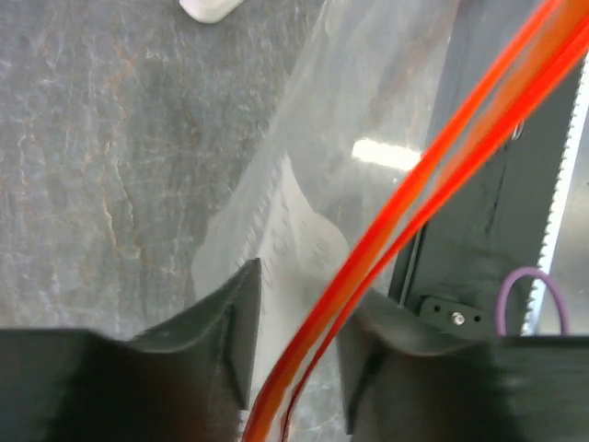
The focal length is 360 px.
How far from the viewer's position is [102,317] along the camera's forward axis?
340mm

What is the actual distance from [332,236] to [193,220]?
13.4 cm

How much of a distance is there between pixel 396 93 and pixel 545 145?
0.156 m

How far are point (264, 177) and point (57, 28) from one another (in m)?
0.248

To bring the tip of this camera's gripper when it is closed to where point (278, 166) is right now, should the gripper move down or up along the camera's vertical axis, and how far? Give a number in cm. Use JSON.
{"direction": "up", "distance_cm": 7.2}

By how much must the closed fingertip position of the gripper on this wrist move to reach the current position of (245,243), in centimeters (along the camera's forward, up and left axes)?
(19.5, -0.2, 5.0)

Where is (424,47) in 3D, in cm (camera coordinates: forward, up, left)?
(35.3, 17.3, -12.3)

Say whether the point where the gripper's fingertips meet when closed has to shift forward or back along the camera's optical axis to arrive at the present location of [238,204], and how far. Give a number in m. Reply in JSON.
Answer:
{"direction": "forward", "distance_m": 0.196}

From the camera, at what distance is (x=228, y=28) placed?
349 mm

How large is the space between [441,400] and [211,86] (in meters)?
0.352

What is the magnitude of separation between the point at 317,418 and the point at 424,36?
1.268 feet

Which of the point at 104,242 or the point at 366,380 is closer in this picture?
the point at 366,380

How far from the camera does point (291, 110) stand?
0.348 m

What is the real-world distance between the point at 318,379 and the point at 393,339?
0.301m

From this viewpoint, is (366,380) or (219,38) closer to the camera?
(366,380)

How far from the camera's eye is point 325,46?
0.351m

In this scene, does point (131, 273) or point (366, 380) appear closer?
point (366, 380)

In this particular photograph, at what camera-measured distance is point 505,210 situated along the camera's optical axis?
1.146ft

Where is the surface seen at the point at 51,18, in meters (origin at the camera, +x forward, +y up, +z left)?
(0.345, 0.197, 0.241)

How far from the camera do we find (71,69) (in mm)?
345

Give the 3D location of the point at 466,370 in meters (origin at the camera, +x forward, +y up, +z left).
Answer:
(0.042, -0.017, -0.020)

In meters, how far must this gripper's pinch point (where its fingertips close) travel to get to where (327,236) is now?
0.199

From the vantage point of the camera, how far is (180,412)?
0.062 meters

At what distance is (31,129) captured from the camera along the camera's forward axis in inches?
13.49

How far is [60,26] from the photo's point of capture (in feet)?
1.133
